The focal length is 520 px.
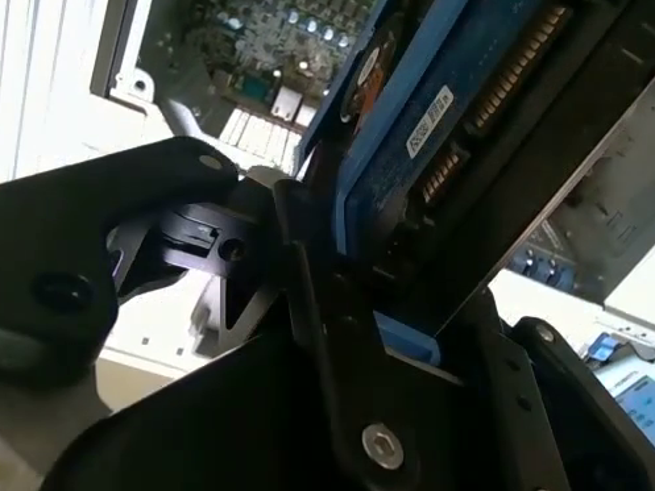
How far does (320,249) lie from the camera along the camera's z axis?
0.103 metres

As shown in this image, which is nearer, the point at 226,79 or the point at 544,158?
the point at 544,158

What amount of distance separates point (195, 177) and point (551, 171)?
0.067 m

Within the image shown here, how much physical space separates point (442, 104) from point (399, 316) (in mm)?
45

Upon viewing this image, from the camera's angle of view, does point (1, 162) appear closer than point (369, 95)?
No

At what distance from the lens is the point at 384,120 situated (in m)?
0.120

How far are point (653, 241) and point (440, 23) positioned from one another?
28.9 cm

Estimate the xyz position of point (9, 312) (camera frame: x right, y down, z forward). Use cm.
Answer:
(-3.8, 0.8, 6.4)

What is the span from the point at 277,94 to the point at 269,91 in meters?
0.011

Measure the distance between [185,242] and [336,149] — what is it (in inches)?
2.48

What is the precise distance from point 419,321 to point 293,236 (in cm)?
3.2

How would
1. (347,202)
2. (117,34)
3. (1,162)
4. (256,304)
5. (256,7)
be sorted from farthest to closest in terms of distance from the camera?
(1,162) → (256,7) → (117,34) → (347,202) → (256,304)

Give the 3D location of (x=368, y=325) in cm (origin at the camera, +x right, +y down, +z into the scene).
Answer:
(0.7, 1.3, 8.8)

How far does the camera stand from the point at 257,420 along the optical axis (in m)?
0.072

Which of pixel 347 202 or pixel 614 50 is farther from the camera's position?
pixel 347 202

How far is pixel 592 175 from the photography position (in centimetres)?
40.3

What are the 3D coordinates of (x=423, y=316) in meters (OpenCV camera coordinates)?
(0.020, 0.015, 0.109)

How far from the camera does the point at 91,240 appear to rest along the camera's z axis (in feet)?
0.259

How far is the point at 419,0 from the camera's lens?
0.139 meters

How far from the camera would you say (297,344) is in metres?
0.086

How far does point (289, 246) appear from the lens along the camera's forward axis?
10.1cm

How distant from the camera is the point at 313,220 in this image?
4.48 inches

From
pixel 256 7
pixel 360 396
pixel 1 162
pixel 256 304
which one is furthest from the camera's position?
pixel 1 162
